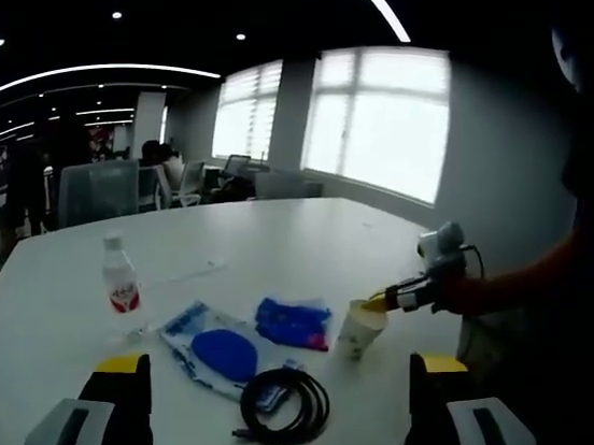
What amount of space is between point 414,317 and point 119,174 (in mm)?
1294

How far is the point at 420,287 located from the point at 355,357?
0.156 metres

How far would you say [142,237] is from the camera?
0.634 metres

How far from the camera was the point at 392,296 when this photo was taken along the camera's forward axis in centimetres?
32.3

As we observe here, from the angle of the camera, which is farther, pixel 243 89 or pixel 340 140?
pixel 243 89

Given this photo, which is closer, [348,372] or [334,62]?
[348,372]

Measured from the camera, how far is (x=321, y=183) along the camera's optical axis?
2924 millimetres

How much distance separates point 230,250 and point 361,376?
48.5cm

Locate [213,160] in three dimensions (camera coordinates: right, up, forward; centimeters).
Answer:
(-184.2, 142.1, 475.6)

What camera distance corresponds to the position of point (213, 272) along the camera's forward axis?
51.2 centimetres

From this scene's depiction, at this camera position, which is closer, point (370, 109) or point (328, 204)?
point (328, 204)

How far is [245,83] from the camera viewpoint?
3.892 m

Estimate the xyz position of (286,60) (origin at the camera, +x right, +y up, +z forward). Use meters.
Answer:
(-0.142, 2.695, 3.075)

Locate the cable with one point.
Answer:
(284, 401)

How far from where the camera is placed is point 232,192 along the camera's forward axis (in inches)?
105.13

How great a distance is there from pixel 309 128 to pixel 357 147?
80.2cm

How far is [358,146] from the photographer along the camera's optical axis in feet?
8.511

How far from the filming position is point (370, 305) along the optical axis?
0.337m
